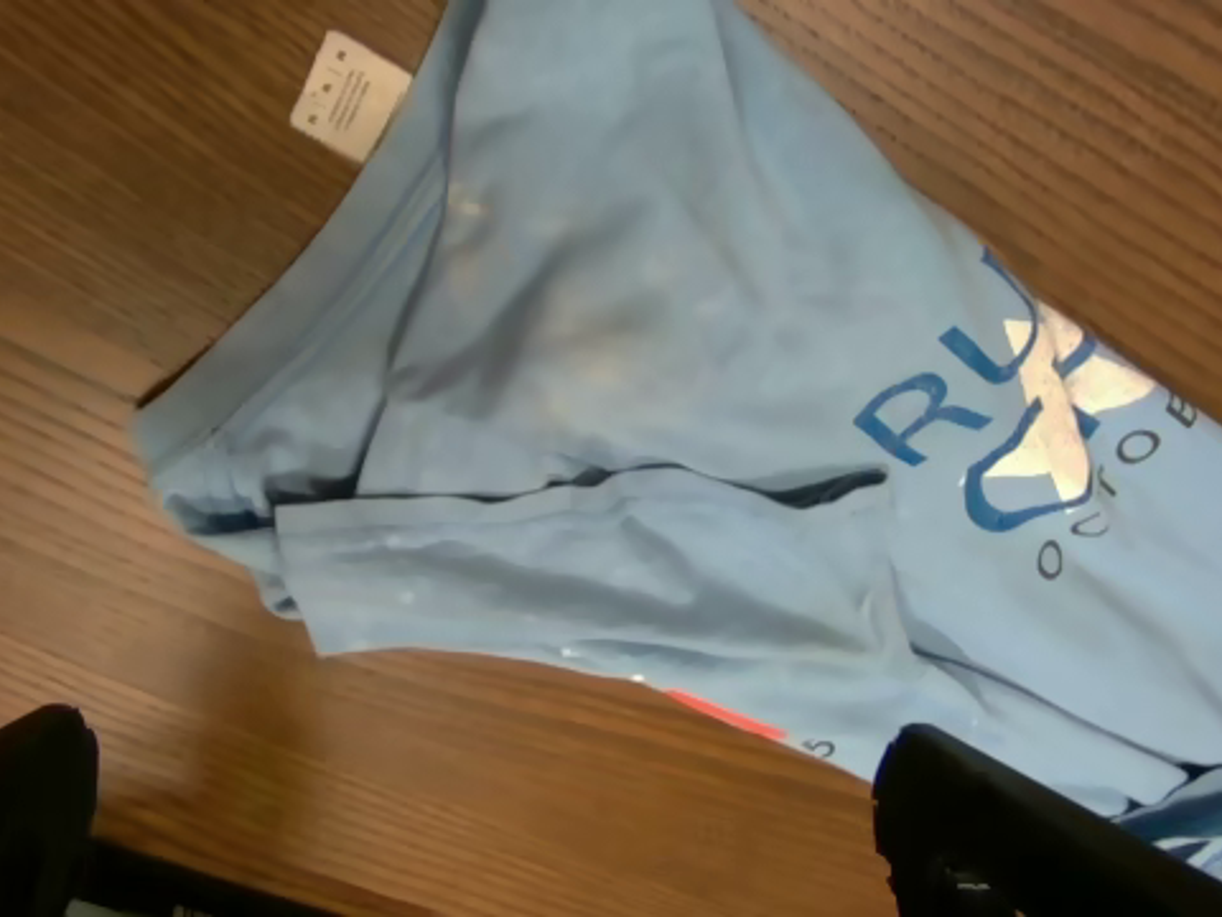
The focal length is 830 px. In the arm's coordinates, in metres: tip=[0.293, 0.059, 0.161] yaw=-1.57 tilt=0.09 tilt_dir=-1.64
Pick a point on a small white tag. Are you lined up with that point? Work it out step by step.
Small white tag: at (355, 87)
Where the gripper would land: (440, 318)
Error right in the picture: about -0.021 m
Error up in the picture: about 0.063 m
Picture right, in the arm's axes = (cos(yaw), sin(yaw)) = (cos(-1.57), sin(-1.57)) = (0.001, -1.000)
Picture up, in the arm's axes = (-sin(yaw), cos(yaw)) = (1.000, 0.001)
Move = error right * picture right + error up * picture up = -0.021 * (0.001, -1.000) + 0.063 * (1.000, 0.001) = (0.063, 0.021) m
New position = tip + move = (0.293, 0.059) + (0.063, 0.021) = (0.356, 0.080) m
Distance to move = sqrt(0.063^2 + 0.021^2) = 0.066 m
Lined up (within 0.02 m)? 0.066 >= 0.02, so no
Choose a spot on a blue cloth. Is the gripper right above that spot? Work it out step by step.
Blue cloth: at (632, 319)
Where the gripper would land: (440, 318)
Error right in the picture: about 0.058 m
Error up in the picture: about -0.001 m
Picture right, in the arm's axes = (cos(yaw), sin(yaw)) = (cos(-1.57), sin(-1.57)) = (0.001, -1.000)
Picture up, in the arm's axes = (-sin(yaw), cos(yaw)) = (1.000, 0.001)
Move = error right * picture right + error up * picture up = 0.058 * (0.001, -1.000) + (-0.001) * (1.000, 0.001) = (-0.001, -0.058) m
New position = tip + move = (0.293, 0.059) + (-0.001, -0.058) = (0.292, 0.001) m
Distance to move = sqrt((-0.001)^2 + (-0.058)^2) = 0.058 m
Lined up (within 0.02 m)? 0.058 >= 0.02, so no
